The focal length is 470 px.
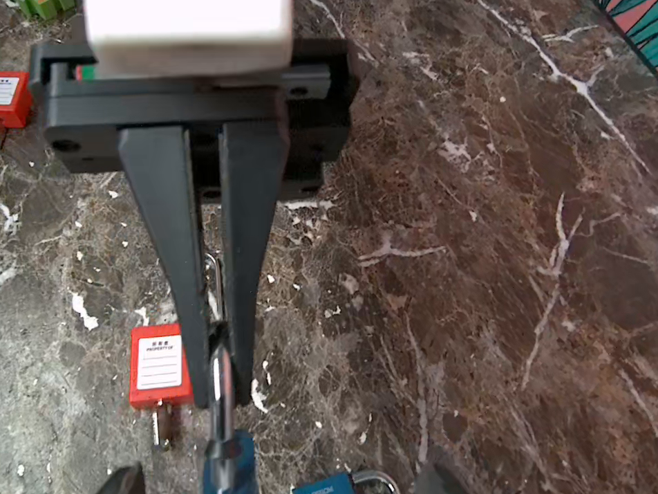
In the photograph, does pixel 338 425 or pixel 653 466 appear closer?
pixel 338 425

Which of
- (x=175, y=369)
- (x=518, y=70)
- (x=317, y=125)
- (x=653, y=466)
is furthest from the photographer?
(x=518, y=70)

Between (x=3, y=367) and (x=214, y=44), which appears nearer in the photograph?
(x=214, y=44)

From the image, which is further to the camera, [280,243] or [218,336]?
[280,243]

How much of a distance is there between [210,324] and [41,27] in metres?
0.449

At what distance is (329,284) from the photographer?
354 millimetres

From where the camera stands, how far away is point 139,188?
0.129 meters

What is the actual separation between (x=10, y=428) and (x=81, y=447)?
48 mm

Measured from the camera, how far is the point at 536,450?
32.5 cm

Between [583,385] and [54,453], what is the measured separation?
35.1 cm

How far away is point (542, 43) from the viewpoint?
1.688 ft

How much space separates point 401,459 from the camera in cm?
30.9

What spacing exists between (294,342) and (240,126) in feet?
0.713

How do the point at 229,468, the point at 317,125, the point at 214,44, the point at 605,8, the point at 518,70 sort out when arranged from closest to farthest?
the point at 214,44
the point at 229,468
the point at 317,125
the point at 518,70
the point at 605,8

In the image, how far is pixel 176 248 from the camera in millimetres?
133

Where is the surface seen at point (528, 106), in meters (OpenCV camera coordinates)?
(0.188, -0.127, 0.469)

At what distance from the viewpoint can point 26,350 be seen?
0.299m

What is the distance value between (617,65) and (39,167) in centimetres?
56.7

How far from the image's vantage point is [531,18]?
20.90 inches

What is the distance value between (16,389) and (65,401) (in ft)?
0.112

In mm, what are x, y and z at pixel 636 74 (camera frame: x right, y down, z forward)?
(308, -166, 507)

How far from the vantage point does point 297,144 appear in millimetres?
169

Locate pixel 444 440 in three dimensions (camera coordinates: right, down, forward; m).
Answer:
(0.071, 0.115, 0.318)
